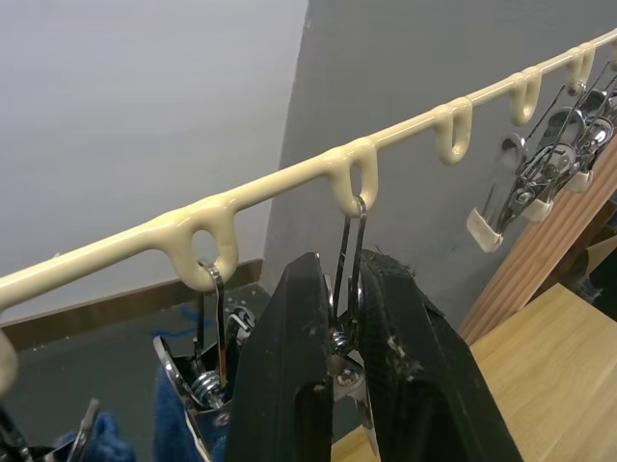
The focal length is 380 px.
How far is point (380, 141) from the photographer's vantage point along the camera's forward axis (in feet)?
0.36

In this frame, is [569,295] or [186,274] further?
[569,295]

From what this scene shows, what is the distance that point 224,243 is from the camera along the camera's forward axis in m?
0.09

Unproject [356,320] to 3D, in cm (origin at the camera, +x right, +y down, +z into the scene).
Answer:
(1.1, 2.1, 8.5)

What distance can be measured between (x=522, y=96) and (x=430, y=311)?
4.70 inches

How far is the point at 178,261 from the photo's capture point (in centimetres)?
8.7

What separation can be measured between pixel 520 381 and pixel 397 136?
328mm

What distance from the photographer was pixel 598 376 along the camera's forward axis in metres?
0.37

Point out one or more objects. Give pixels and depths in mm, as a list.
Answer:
- metal clip (353, 288): 88 mm

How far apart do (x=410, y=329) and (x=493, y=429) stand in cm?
1.9

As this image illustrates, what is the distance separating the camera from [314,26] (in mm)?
812

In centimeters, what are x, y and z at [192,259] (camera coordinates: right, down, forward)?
(-2.7, 0.7, 8.9)

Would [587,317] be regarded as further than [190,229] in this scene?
Yes

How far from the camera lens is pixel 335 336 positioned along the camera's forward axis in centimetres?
9.1

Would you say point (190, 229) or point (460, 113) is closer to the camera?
point (190, 229)

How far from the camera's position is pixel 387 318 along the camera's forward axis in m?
0.07

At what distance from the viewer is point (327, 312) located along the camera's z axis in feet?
0.24
